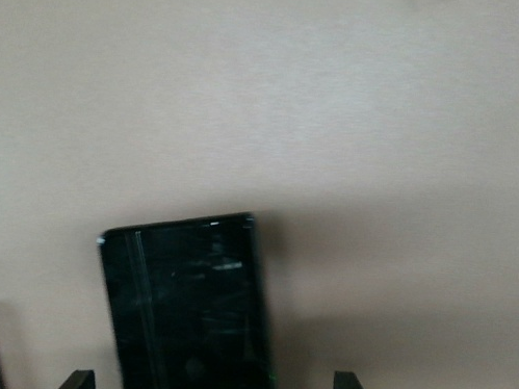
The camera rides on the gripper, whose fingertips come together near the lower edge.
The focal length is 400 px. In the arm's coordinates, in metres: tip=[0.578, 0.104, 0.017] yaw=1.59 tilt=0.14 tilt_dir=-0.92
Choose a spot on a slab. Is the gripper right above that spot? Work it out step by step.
Slab: pixel (191, 338)
Going straight down, the gripper lands at: (218, 370)
Gap right in the image ~ -0.011 m
Gap up in the image ~ 0.014 m
Image right, in the arm's axes = (cos(yaw), sin(yaw)) = (cos(1.59), sin(1.59)) = (-0.019, 1.000)
Image up, in the arm's axes = (-sin(yaw), cos(yaw)) = (-1.000, -0.019)
Move = gap right * image right + gap up * image up = -0.011 * (-0.019, 1.000) + 0.014 * (-1.000, -0.019) = (-0.014, -0.011) m
New position = tip + move = (0.578, 0.104) + (-0.014, -0.011) = (0.564, 0.093) m
Length of the move = sqrt((-0.014)**2 + (-0.011)**2) = 0.018 m
Lined up (within 0.02 m)? 0.018 < 0.02, so yes
